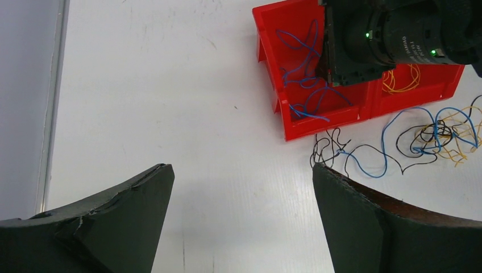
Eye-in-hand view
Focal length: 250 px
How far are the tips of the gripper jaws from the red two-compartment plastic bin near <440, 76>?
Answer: 340 millimetres.
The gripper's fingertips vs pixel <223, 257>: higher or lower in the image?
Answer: Higher.
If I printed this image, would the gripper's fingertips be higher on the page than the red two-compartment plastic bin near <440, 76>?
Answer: No.
